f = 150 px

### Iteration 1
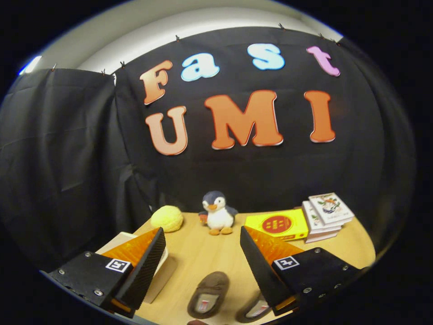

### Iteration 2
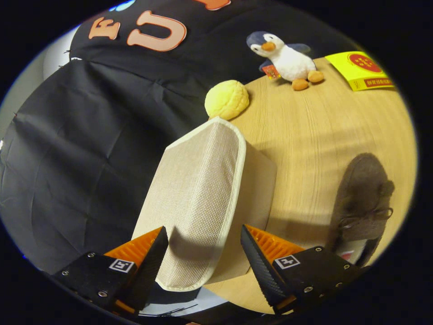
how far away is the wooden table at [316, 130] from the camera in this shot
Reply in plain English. In this image, the depth of the wooden table at [316, 130] is roughly 25.8 cm.
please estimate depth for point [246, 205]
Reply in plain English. From the lens, point [246, 205] is about 20.1 cm away.
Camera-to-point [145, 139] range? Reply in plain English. The distance from the camera to point [145, 139] comes out to 77.0 cm.
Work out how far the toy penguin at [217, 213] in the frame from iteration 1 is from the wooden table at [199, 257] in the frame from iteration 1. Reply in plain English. The toy penguin at [217, 213] in the frame from iteration 1 and the wooden table at [199, 257] in the frame from iteration 1 sit about 23.6 cm from each other.
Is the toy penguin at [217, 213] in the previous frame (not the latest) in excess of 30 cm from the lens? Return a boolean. True
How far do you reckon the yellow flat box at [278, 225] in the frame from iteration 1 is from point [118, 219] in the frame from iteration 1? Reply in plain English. The direct distance between the yellow flat box at [278, 225] in the frame from iteration 1 and point [118, 219] in the frame from iteration 1 works out to 107.9 cm.
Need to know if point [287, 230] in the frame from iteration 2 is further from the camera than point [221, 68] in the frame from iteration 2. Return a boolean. False
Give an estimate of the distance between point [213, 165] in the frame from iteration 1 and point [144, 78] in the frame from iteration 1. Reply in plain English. Measured point to point, point [213, 165] in the frame from iteration 1 and point [144, 78] in the frame from iteration 1 are 86.0 cm apart.
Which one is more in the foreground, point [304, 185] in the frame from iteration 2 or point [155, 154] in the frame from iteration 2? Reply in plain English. Depth-wise, of point [304, 185] in the frame from iteration 2 and point [155, 154] in the frame from iteration 2, the nearer is point [304, 185] in the frame from iteration 2.
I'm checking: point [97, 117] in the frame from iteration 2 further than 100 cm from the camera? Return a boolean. False
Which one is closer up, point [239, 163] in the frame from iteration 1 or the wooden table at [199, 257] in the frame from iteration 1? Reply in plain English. Between point [239, 163] in the frame from iteration 1 and the wooden table at [199, 257] in the frame from iteration 1, the lens is nearest to the wooden table at [199, 257] in the frame from iteration 1.
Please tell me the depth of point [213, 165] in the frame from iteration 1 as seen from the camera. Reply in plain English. The z-distance from the camera to point [213, 165] in the frame from iteration 1 is 82.5 cm.
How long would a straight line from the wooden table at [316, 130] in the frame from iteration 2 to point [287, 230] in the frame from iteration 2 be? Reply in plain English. The segment joining the wooden table at [316, 130] in the frame from iteration 2 and point [287, 230] in the frame from iteration 2 has a length of 23.6 cm.
